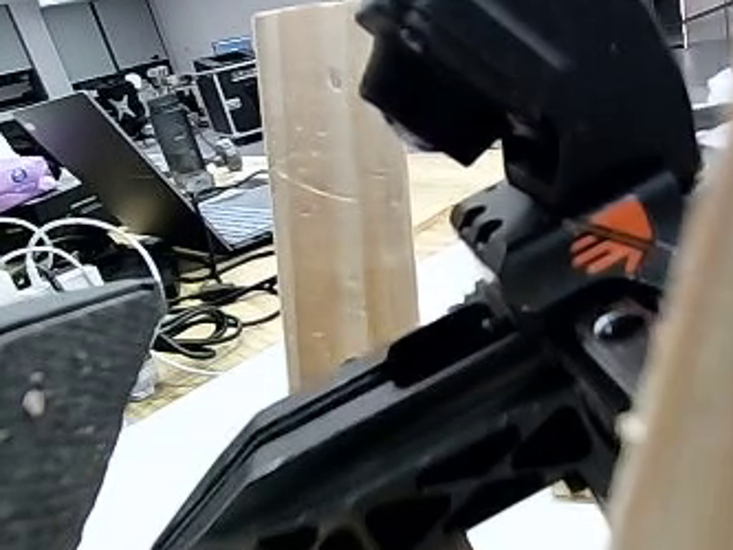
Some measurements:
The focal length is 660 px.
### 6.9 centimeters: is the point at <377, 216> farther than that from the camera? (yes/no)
Yes

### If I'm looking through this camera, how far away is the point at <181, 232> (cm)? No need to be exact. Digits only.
91

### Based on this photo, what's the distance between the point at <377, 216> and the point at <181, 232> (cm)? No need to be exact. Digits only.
77

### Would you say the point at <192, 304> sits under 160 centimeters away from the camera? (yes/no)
Yes

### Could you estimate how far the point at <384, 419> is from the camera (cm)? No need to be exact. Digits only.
11

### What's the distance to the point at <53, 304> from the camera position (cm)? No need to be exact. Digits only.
8

